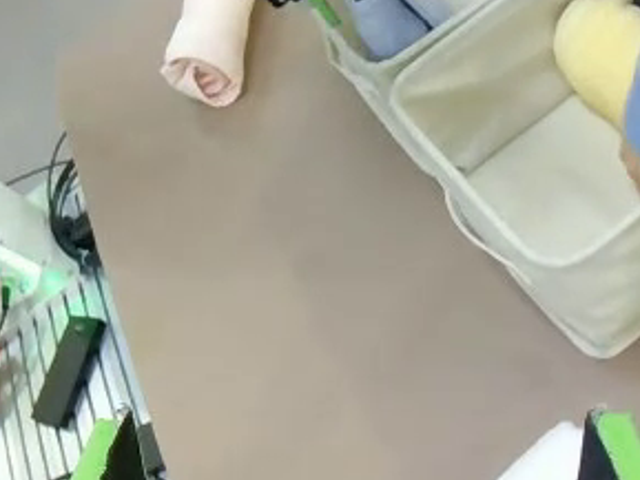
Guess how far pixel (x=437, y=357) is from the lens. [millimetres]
610 millimetres
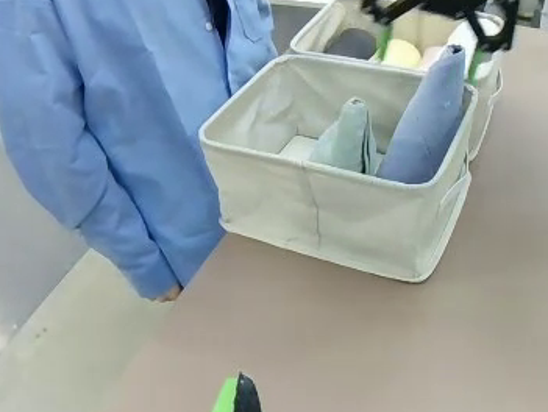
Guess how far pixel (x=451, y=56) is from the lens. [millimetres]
600 millimetres
